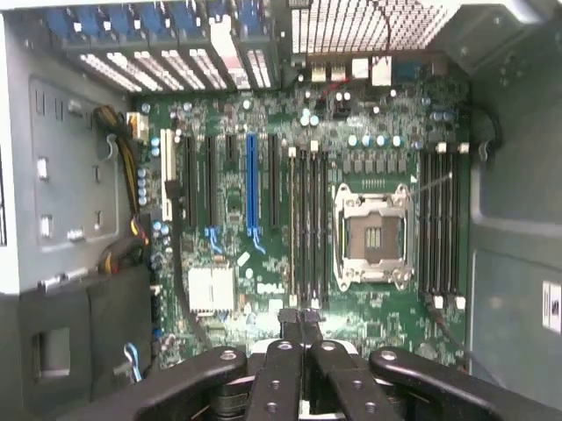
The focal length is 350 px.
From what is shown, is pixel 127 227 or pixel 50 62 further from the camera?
pixel 127 227

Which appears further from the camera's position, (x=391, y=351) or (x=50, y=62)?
(x=50, y=62)

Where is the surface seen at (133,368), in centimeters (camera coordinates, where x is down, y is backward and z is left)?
(11.3, -25.2, 10.8)

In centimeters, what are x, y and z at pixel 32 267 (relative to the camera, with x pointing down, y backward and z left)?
(3.3, -21.4, 15.5)

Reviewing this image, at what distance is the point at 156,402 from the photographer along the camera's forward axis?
0.258 feet

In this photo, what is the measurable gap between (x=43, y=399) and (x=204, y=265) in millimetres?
162

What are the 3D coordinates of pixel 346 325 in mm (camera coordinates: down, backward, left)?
(109, -339, -65)

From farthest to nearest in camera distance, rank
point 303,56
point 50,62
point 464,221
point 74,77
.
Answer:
1. point 464,221
2. point 303,56
3. point 74,77
4. point 50,62

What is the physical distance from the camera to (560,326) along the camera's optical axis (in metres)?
0.21

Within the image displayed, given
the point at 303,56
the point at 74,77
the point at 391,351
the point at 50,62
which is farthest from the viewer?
the point at 303,56

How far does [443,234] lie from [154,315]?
29.2cm

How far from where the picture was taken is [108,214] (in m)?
0.30

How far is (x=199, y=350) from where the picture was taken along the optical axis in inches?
13.70

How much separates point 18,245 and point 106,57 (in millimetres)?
142

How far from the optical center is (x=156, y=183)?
0.34 meters

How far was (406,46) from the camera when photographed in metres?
0.28

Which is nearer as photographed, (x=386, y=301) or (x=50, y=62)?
(x=50, y=62)

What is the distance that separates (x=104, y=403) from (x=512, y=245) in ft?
0.95

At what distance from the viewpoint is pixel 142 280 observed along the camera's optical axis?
30.9 cm

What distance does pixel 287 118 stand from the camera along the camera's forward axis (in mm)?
332

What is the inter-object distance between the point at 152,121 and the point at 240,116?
0.285 ft

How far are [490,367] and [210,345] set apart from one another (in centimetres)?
25.5

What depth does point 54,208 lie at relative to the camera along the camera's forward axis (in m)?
0.23
